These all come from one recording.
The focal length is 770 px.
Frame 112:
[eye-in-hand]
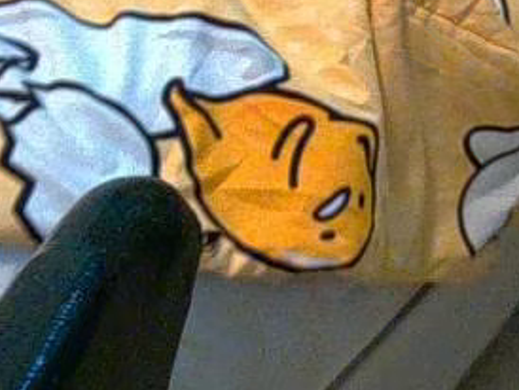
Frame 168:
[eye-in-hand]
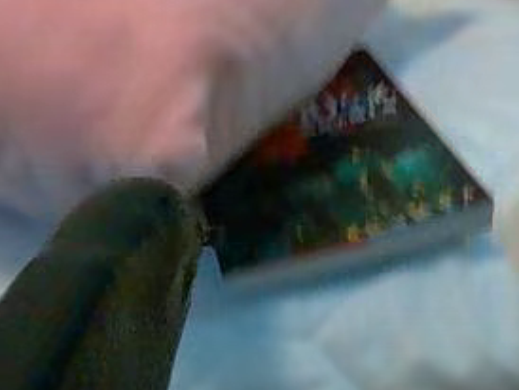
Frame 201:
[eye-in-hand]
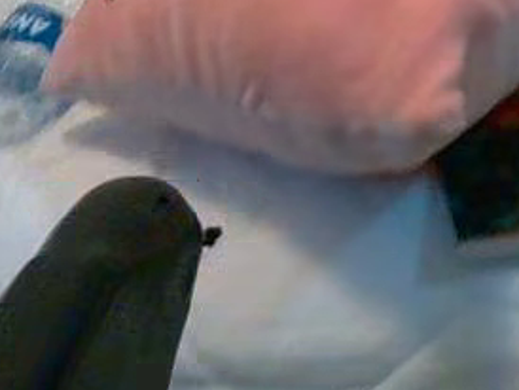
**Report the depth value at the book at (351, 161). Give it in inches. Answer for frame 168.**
around 16.8 in

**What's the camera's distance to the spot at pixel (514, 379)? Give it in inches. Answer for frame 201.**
around 13.4 in

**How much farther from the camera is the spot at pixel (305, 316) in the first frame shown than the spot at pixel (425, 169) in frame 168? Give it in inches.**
8.1 in

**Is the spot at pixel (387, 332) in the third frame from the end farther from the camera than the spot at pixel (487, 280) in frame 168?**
yes

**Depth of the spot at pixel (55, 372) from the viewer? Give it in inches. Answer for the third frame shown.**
around 2.6 in

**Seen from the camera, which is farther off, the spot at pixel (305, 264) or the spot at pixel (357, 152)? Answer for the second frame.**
the spot at pixel (357, 152)

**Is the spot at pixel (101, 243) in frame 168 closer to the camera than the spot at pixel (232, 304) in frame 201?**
yes

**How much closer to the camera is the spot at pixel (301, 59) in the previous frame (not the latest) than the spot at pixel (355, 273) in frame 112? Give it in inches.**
4.1 in

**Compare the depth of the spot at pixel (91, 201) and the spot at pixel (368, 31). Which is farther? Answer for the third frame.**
the spot at pixel (368, 31)

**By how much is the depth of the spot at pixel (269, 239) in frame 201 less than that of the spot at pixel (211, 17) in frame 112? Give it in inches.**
5.1 in

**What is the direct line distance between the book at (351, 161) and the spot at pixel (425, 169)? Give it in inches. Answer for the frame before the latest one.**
around 1.7 in

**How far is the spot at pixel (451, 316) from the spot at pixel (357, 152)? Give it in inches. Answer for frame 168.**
around 4.2 in

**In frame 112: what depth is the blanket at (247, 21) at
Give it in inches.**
around 21.0 in

